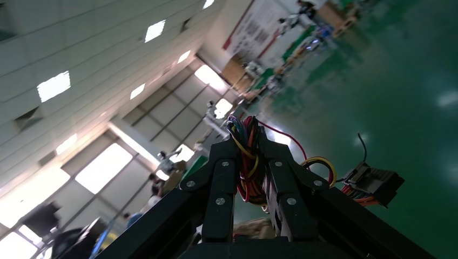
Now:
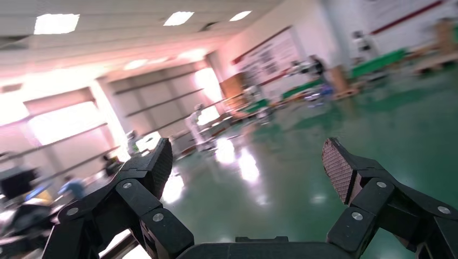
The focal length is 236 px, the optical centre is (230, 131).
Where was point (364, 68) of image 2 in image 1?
out of view
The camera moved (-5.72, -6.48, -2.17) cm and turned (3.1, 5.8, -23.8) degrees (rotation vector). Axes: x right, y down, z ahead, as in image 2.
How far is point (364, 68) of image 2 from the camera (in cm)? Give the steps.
Same point in image 1: out of view, so can't triangulate
Depth ~ 773.1 cm
